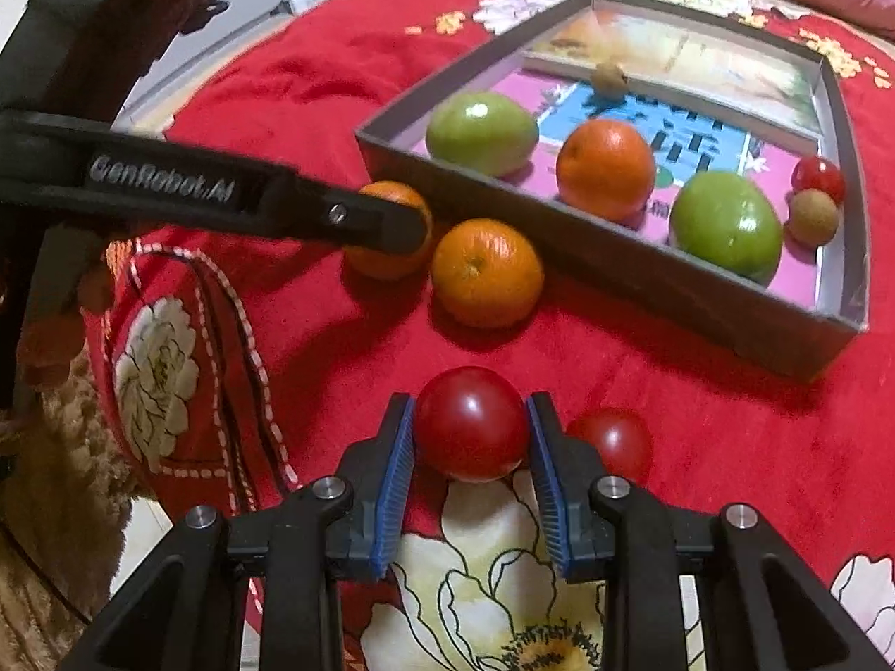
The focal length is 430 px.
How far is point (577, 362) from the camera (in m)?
0.15
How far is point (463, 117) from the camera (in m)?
0.17
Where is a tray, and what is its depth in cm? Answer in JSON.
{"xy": [590, 259], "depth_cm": 15.2}
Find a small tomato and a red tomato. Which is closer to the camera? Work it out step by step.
Small tomato: pixel (819, 177), depth ≈ 15.0 cm
Red tomato: pixel (470, 421), depth ≈ 10.2 cm
Depths: 10.2 < 15.0
Answer: red tomato
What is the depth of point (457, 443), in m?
0.10
